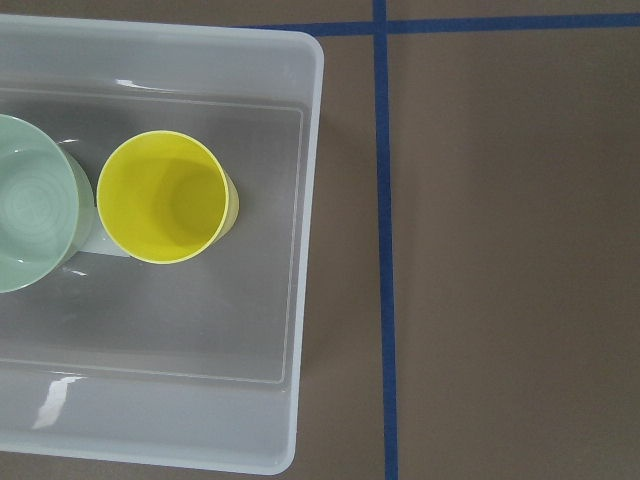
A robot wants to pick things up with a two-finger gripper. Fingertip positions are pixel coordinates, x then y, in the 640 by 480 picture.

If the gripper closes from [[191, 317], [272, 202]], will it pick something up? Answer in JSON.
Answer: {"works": false, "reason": "slips"}

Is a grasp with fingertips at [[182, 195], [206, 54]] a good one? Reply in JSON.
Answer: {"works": false, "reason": "blocked"}

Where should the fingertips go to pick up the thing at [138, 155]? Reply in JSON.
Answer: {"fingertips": [[163, 270], [188, 130]]}

